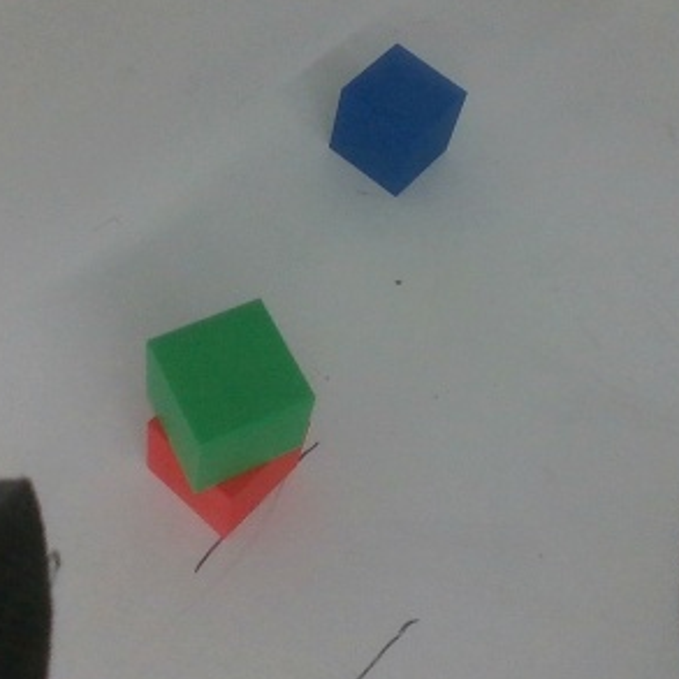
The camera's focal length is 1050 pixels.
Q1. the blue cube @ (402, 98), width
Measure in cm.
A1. 6.8 centimetres.

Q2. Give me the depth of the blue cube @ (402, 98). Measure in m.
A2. 0.583 metres.

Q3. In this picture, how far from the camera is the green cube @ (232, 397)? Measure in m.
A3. 0.408 metres.

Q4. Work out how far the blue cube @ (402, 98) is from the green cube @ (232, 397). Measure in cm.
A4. 24.1 centimetres.

